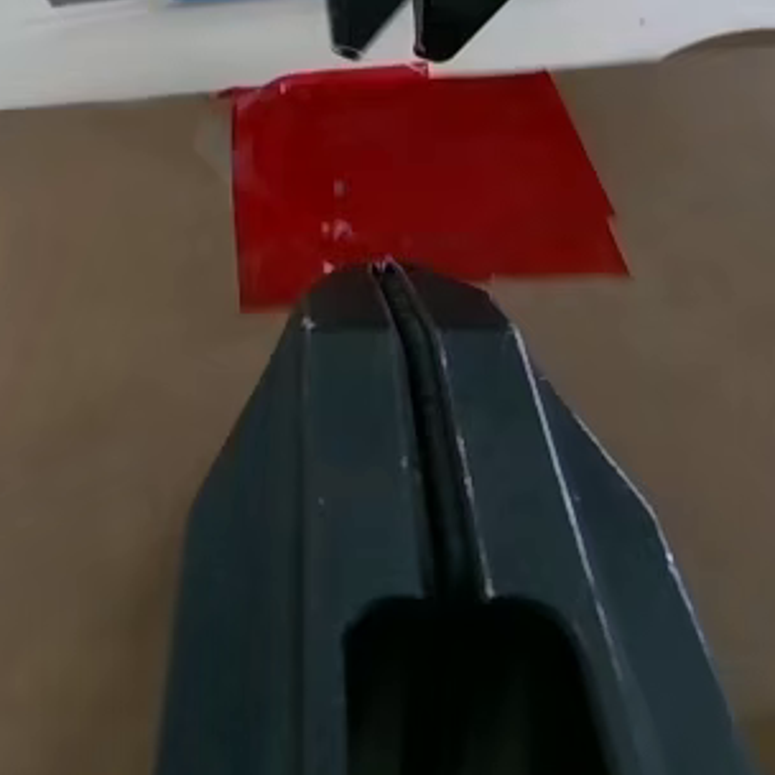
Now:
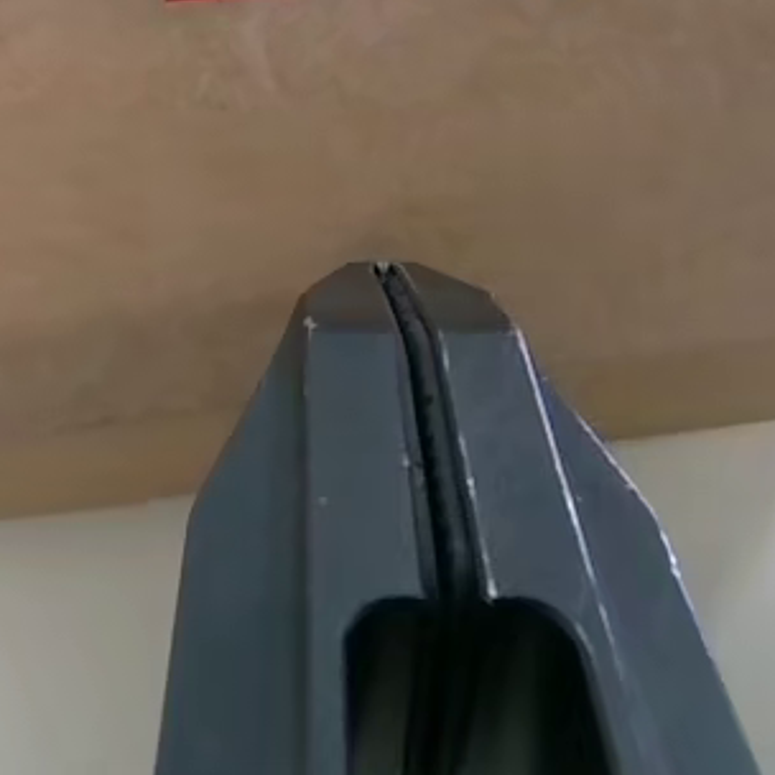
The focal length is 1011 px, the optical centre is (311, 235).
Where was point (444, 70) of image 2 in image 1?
hidden
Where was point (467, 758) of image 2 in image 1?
on the gripper
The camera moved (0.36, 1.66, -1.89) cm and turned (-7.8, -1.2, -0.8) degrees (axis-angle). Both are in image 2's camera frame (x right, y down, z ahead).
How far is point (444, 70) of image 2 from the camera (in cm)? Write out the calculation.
Same point in image 1: hidden, so can't triangulate
Depth ~ 11.1 cm
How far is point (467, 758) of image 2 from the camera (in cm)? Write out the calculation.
Same point in image 1: it moves with the camera, so can't triangulate
Depth ~ 6.0 cm
